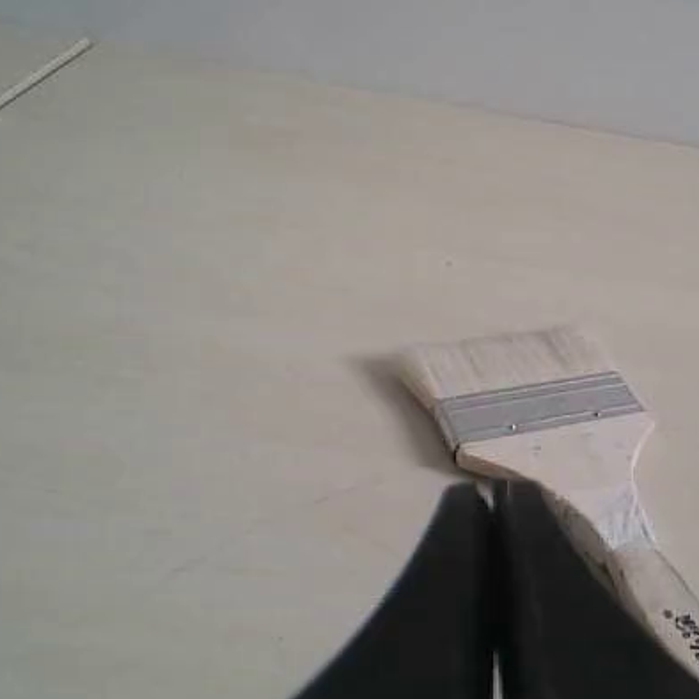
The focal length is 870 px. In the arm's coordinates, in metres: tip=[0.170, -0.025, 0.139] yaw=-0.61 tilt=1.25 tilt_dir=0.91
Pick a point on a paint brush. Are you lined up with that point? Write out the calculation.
Paint brush: at (536, 405)
Where the gripper would land, going straight down: below the image
Error right in the image ≈ 0.055 m
Error up in the image ≈ 0.213 m
Image right, in the arm's axes = (cos(yaw), sin(yaw)) = (cos(-0.61), sin(-0.61)) = (0.820, -0.573)
Image up, in the arm's axes = (-sin(yaw), cos(yaw)) = (0.573, 0.820)
Move = error right · image right + error up · image up = 0.055 · (0.820, -0.573) + 0.213 · (0.573, 0.820) = (0.167, 0.143) m
New position = tip + move = (0.170, -0.025) + (0.167, 0.143) = (0.337, 0.118) m
Distance to move = √(0.167² + 0.143²) = 0.220 m
Lined up (within 0.02 m)? 0.220 ≥ 0.02, so no
